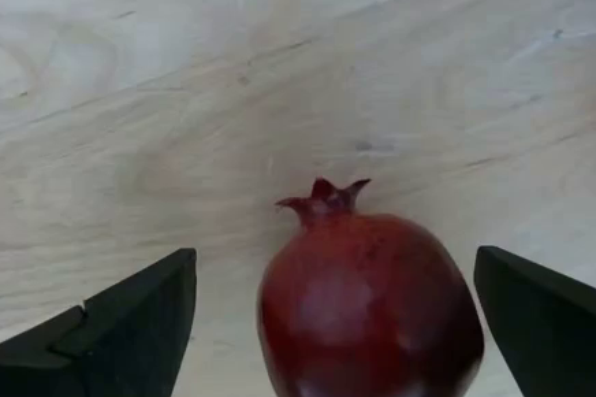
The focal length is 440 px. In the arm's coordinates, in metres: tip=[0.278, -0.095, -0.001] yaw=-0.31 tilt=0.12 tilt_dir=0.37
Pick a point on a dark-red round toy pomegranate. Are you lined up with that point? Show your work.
Dark-red round toy pomegranate: at (373, 340)
Where the gripper would land: (333, 262)
Error right in the image ≈ 0.002 m
Error up in the image ≈ -0.002 m
Image right, in the arm's axes = (cos(yaw), sin(yaw)) = (cos(-0.31), sin(-0.31)) = (0.952, -0.305)
Image up, in the arm's axes = (-sin(yaw), cos(yaw)) = (0.305, 0.952)
Move = error right × image right + error up × image up = 0.002 × (0.952, -0.305) + (-0.002) × (0.305, 0.952) = (0.001, -0.003) m
Target = tip + move = (0.278, -0.095) + (0.001, -0.003) = (0.279, -0.098) m
Length of the move = √(0.001² + (-0.003)²) = 0.003 m
Lined up (within 0.02 m)? 0.003 < 0.02, so yes
